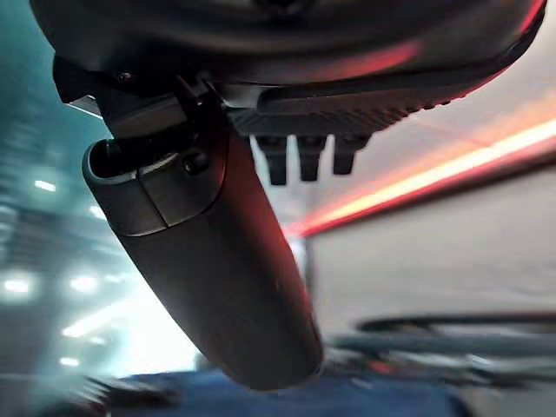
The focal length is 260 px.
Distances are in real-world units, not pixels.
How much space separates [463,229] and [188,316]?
0.834 m

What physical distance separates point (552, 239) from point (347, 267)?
76.7cm

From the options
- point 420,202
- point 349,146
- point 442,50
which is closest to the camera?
point 442,50

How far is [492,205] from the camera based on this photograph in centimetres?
64.8

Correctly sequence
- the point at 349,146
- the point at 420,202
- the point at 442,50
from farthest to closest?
the point at 420,202 → the point at 349,146 → the point at 442,50

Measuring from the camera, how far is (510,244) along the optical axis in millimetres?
597

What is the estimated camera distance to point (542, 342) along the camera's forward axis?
0.275 m

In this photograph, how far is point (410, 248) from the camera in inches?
34.54

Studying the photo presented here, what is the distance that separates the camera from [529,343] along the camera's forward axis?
0.280 metres

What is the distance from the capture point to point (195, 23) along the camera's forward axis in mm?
42

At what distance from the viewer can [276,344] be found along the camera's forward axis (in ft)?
0.235

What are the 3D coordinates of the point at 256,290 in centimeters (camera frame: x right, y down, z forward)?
(-0.5, 1.9, 6.5)

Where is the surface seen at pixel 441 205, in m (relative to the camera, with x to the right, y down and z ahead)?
(0.490, -0.030, 0.783)

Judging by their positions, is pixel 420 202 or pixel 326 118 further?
pixel 420 202

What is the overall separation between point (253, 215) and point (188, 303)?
0.091 feet

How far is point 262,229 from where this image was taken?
65 mm

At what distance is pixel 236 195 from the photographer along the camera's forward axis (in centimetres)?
6.0

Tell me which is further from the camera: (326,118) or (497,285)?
(497,285)

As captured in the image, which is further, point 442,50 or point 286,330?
point 286,330

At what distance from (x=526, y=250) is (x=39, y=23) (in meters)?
0.788

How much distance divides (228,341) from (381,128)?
0.240ft

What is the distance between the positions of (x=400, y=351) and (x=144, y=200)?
43.8 cm

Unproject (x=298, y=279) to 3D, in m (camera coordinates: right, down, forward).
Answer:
(0.006, 0.018, 0.075)
